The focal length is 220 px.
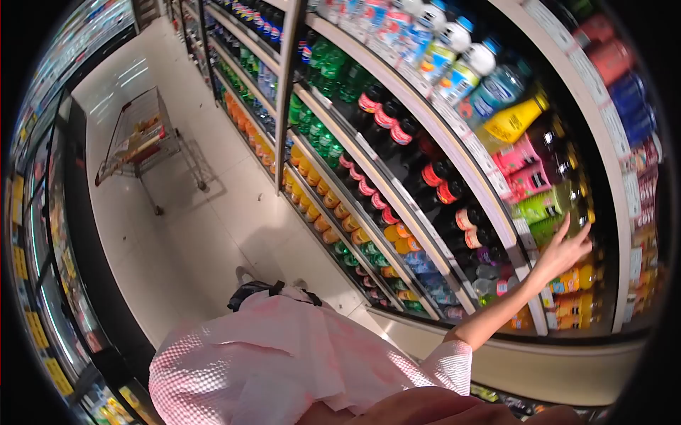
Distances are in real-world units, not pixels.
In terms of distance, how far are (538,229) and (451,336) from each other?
0.33 m

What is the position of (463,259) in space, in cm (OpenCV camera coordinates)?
(41.8, 15.8, 64.1)

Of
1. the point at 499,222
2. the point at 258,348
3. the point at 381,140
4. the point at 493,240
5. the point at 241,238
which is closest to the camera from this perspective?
the point at 258,348

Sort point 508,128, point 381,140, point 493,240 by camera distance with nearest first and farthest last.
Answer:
1. point 508,128
2. point 493,240
3. point 381,140

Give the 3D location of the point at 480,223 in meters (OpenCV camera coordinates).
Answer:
(0.392, 0.030, 0.519)

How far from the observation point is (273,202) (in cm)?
180.2

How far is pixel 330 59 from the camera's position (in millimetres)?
557

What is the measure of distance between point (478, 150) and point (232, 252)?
1742 millimetres

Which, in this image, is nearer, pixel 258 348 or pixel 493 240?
pixel 258 348

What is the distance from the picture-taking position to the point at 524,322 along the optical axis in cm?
49.6

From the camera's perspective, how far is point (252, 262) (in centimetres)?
163.2

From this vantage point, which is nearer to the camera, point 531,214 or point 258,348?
point 258,348

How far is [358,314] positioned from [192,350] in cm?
189.6

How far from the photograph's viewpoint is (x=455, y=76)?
12.41 inches

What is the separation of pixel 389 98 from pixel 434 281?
0.75m

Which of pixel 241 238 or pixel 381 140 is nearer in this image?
pixel 381 140

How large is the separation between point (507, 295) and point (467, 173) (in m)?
0.28

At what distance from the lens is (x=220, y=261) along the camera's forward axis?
4.928ft

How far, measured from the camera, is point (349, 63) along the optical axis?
0.57 metres

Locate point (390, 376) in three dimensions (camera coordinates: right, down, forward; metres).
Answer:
(0.072, 0.234, 0.240)

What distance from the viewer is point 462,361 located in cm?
31.0

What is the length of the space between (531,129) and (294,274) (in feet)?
5.69

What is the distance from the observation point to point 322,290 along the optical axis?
1.71 meters
